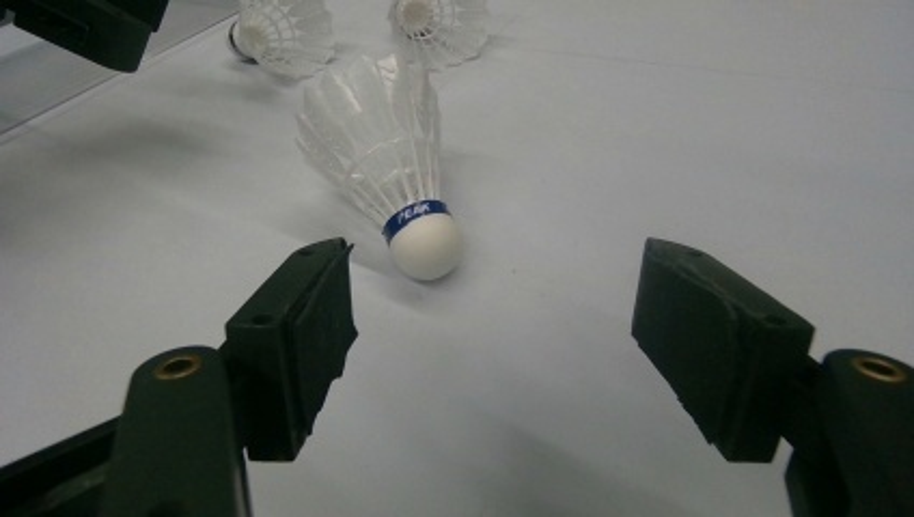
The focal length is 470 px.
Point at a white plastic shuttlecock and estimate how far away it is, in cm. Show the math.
Position in the image: (369, 119)
Edges: (357, 61), (390, 250)
Size in pixels = √((390 − 357)² + (250 − 61)²) = 192 px
Actual size ≈ 7.1 cm
Distance = focal length × actual size / size in pixels = 470 × 7.1 / 192 = 17.4 cm
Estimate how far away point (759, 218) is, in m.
0.177
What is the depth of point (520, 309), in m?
0.160
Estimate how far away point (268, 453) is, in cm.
7.1
